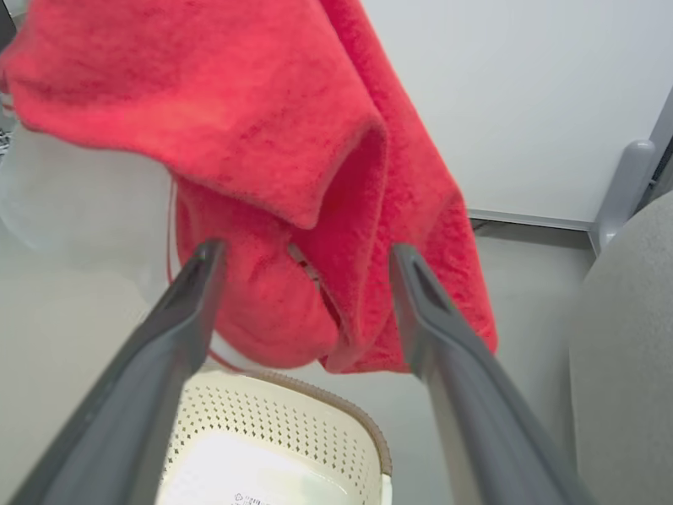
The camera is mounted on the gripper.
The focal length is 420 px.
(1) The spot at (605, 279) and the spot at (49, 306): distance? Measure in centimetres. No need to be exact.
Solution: 87 cm
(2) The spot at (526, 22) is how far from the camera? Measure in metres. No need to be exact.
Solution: 0.54 m
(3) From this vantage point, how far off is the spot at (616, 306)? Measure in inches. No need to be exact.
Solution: 16 in
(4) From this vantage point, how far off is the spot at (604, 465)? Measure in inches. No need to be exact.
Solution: 14 in
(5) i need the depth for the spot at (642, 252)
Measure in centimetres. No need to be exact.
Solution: 39 cm
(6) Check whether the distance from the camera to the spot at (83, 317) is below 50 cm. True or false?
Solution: false
